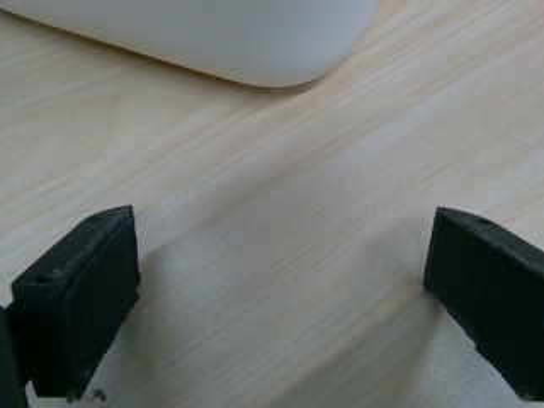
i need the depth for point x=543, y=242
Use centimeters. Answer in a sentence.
From where the picture was taken, point x=543, y=242 is about 12.1 cm away.
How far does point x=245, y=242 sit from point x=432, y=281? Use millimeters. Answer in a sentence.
The real-world distance between point x=432, y=281 and point x=245, y=242 is approximately 56 mm.
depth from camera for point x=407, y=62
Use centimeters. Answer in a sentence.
The z-distance from the camera to point x=407, y=62 is 15.7 cm.
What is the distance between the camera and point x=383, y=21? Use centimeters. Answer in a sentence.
From the lens, point x=383, y=21 is about 17.0 cm away.
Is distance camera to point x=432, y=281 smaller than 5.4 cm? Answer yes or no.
No
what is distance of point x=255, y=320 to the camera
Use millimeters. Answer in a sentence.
From the lens, point x=255, y=320 is about 107 mm away.
